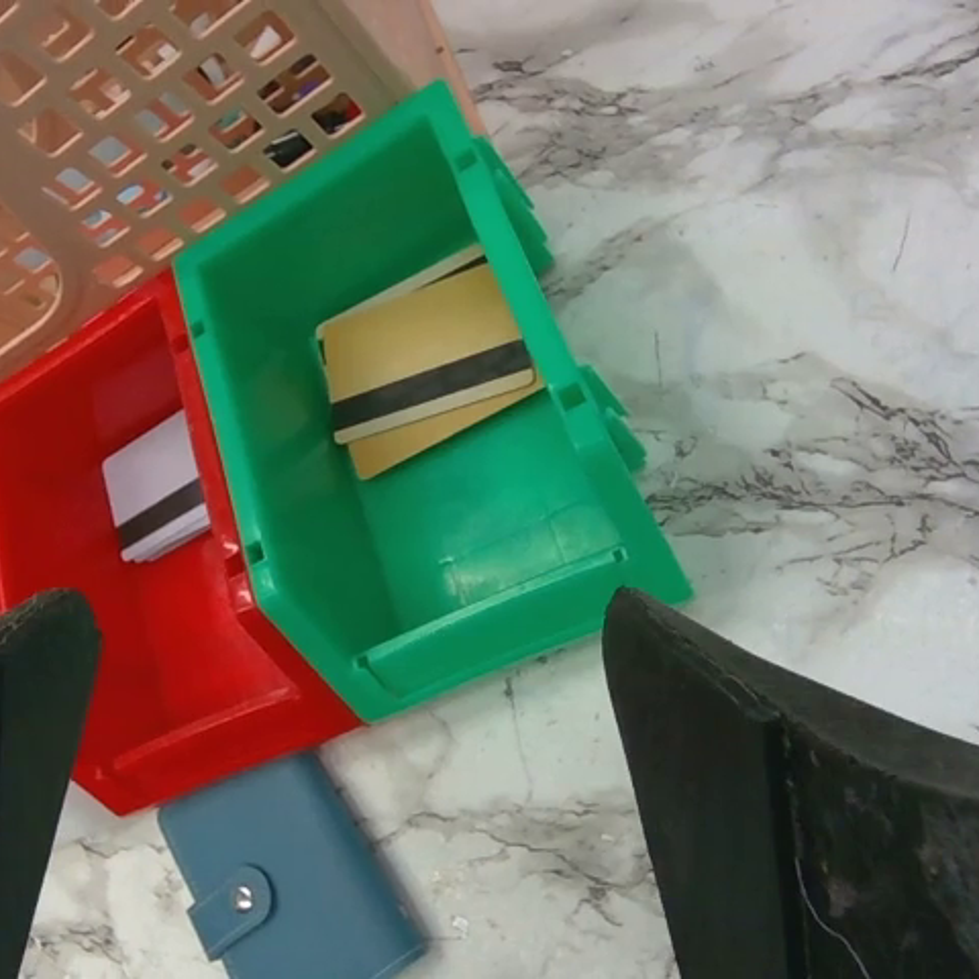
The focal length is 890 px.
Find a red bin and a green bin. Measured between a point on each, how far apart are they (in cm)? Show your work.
Red bin: pixel (223, 657), depth: about 37.7 cm
Green bin: pixel (439, 570), depth: about 33.6 cm
Offset across the image: about 9.8 cm
Depth offset = 37.7 - 33.6 = 4.1 cm
Straight-line distance = sqrt(offset across the image^2 + depth offset^2) = sqrt(9.8^2 + 4.1^2) = 10.6 cm
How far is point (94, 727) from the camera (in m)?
0.344
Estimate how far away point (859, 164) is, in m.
0.296
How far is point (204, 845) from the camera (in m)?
0.349
